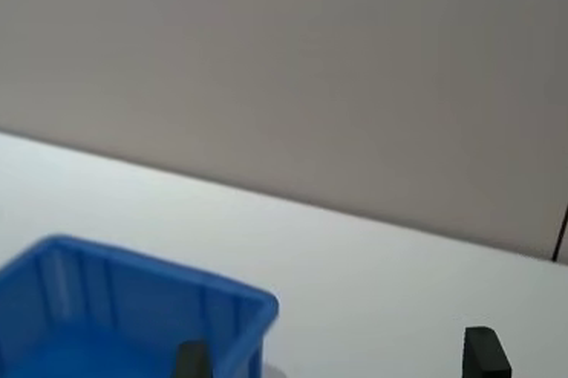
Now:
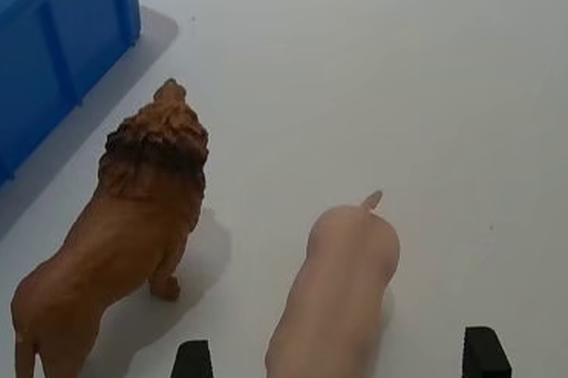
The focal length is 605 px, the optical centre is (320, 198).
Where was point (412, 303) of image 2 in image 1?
out of view
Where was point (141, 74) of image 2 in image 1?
out of view
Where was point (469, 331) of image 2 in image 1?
on the gripper
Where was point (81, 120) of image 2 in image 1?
out of view
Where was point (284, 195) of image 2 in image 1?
out of view
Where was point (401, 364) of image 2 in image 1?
out of view
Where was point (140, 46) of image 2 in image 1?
out of view
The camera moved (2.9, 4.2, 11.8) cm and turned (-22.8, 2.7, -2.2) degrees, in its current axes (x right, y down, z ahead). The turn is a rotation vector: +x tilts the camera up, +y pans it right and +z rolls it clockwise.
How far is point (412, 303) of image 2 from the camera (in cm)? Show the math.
In image 1: out of view, so can't triangulate
Estimated depth ≈ 22.8 cm
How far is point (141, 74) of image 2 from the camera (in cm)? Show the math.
In image 1: out of view, so can't triangulate
Estimated depth ≈ 28.8 cm
